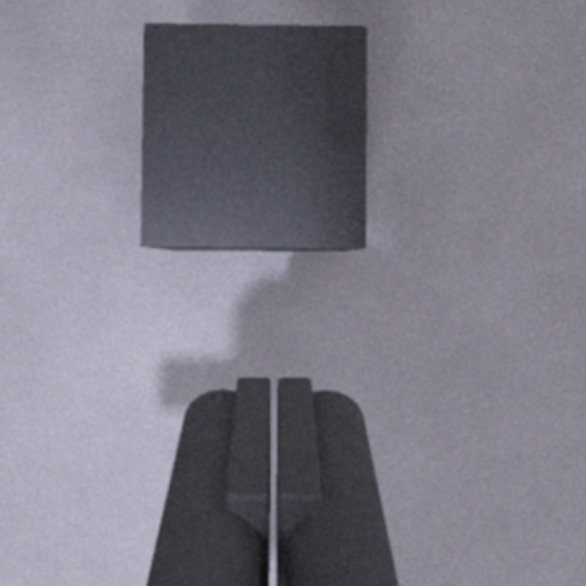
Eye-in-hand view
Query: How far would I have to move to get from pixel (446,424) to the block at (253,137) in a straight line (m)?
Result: approx. 0.126 m
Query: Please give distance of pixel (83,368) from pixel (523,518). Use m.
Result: approx. 0.162 m
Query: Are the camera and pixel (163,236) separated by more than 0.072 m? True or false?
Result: true
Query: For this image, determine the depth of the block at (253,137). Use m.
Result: approx. 0.174 m
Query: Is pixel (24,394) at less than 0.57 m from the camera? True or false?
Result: true
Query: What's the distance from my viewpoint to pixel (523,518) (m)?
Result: approx. 0.243 m
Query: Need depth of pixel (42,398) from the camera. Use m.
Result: approx. 0.235 m
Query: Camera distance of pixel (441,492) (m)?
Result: approx. 0.241 m
